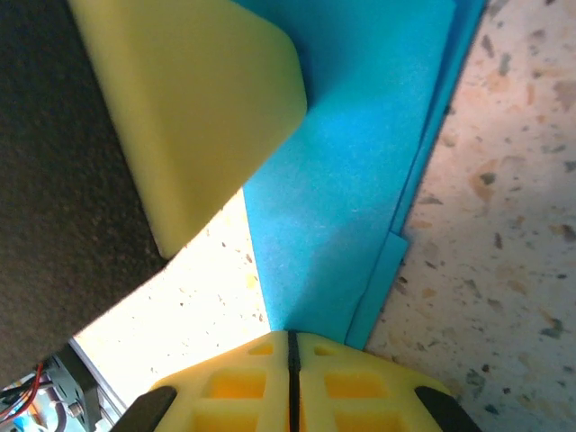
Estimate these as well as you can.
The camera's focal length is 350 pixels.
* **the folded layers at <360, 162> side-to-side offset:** right by 12 mm
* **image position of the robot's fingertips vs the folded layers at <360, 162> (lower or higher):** lower
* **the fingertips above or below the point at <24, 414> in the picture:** above
